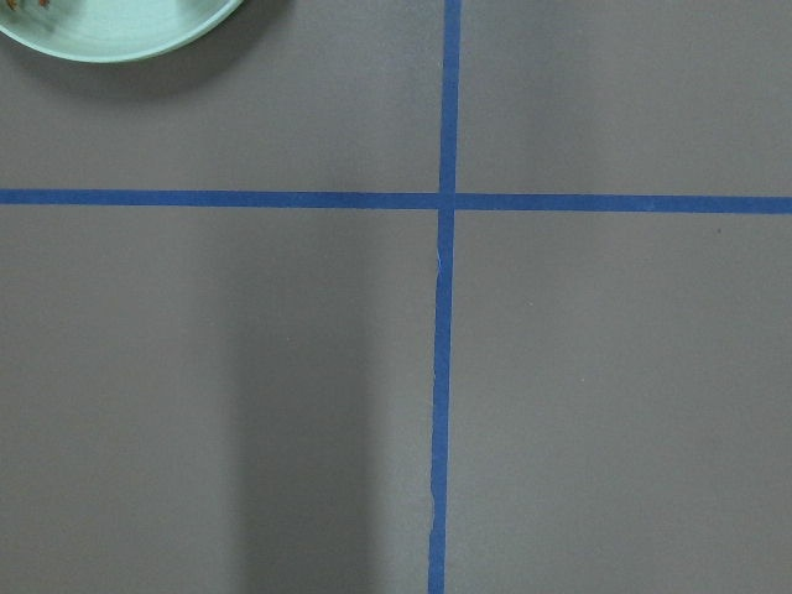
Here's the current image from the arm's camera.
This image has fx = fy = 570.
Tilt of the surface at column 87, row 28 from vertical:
72 degrees
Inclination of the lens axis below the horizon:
86 degrees
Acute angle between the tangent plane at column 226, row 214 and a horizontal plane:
0 degrees
